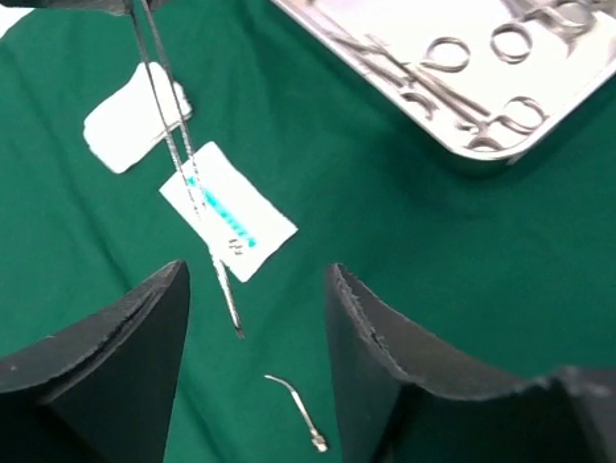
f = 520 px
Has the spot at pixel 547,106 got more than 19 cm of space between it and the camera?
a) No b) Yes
b

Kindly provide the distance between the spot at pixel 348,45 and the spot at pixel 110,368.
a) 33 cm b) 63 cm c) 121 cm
a

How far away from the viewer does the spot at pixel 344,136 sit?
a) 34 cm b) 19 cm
a

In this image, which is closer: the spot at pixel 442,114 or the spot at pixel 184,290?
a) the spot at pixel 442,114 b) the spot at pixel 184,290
b

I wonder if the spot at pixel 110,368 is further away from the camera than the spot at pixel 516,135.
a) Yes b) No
b

